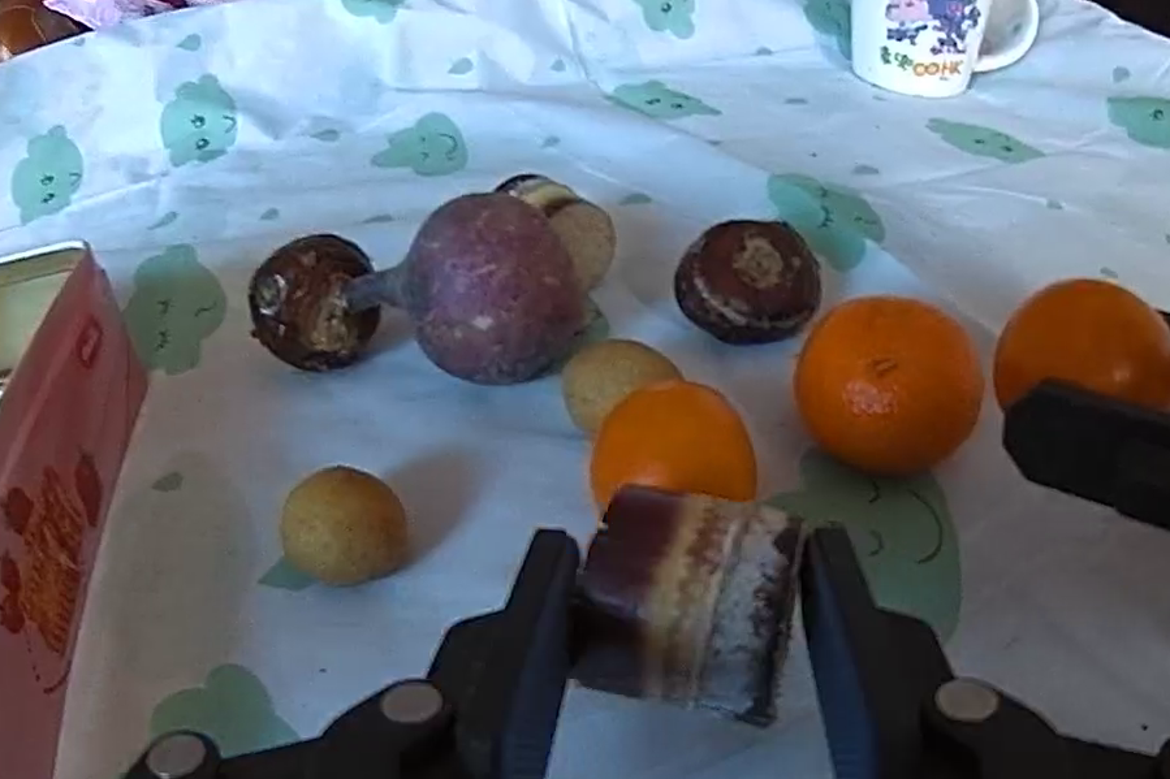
Q1. How far away from the viewer does the tablecloth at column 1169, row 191 sit?
A1. From the viewpoint of this photo, the tablecloth is 0.346 metres away.

Q2. Ignore everything else; how wide is the striped brown-and-cream cake roll slice?
A2. The true width of the striped brown-and-cream cake roll slice is 0.030 metres.

Q3. Depth of the striped brown-and-cream cake roll slice from the viewer?
A3. The striped brown-and-cream cake roll slice lies at roughly 0.104 metres from the camera.

Q4. Say how far the striped brown-and-cream cake roll slice at column 690, row 607 is from the tablecloth.
A4. The striped brown-and-cream cake roll slice and the tablecloth are 0.362 metres apart.

